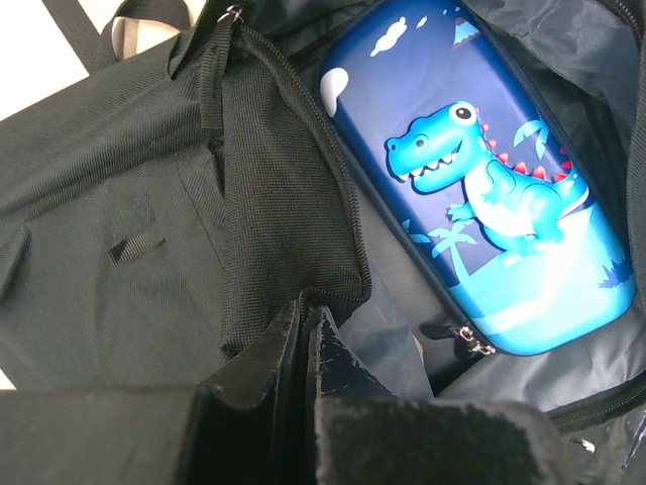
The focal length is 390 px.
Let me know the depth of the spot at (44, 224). 22.3 cm.
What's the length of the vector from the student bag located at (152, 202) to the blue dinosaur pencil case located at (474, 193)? 17.3 cm.
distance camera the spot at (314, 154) 17.4 cm.
